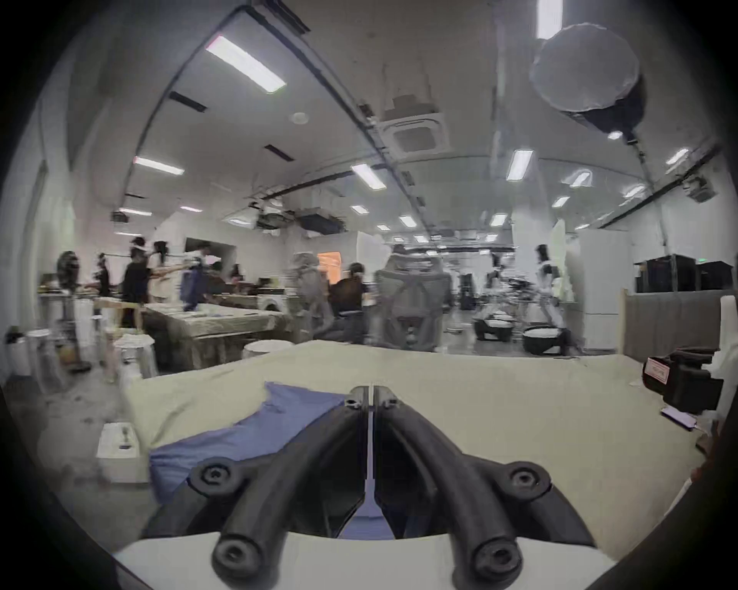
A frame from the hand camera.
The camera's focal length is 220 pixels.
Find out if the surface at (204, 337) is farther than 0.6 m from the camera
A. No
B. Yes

B

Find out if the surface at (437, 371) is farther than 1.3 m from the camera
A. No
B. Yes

A

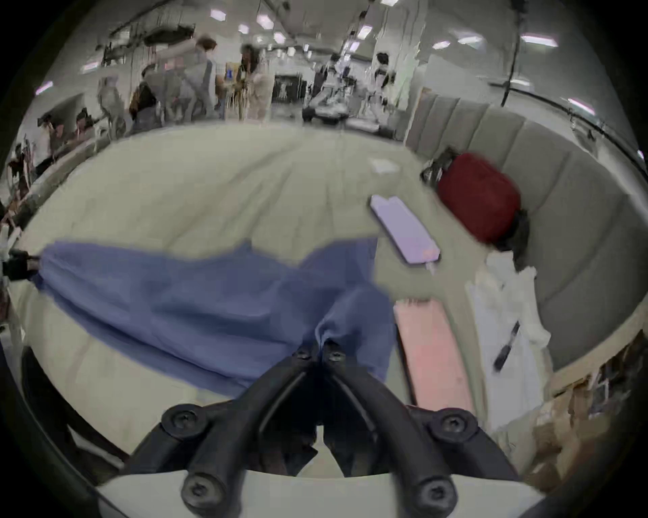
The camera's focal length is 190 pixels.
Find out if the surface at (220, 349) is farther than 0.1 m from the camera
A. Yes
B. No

A

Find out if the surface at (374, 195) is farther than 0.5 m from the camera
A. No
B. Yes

A

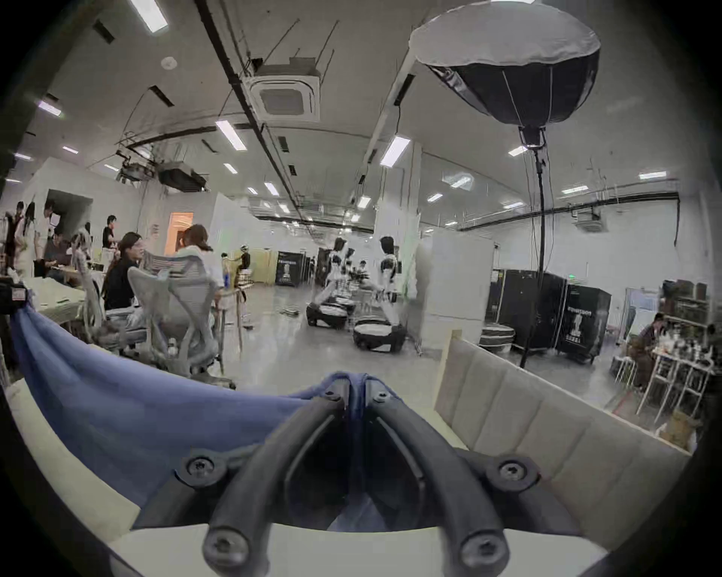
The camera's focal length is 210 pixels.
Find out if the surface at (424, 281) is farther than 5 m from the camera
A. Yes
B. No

B

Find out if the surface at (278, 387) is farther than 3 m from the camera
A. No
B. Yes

A

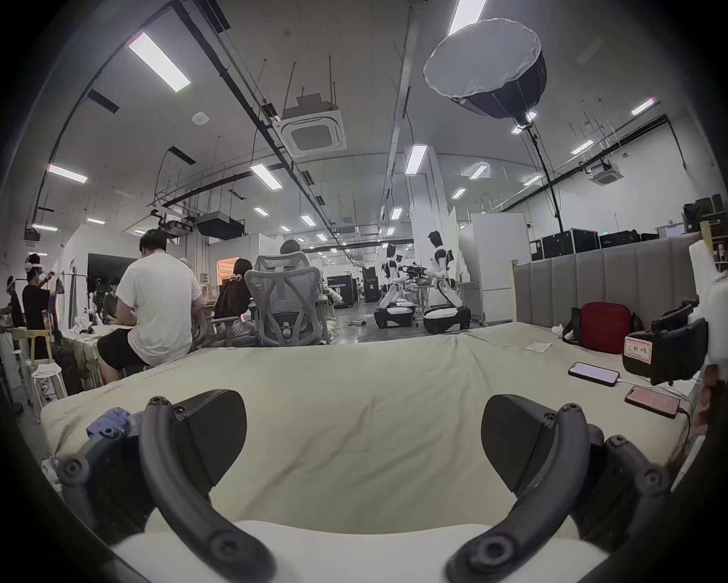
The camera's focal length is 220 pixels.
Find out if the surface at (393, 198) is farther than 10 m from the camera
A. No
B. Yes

A

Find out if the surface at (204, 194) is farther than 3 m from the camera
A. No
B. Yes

B

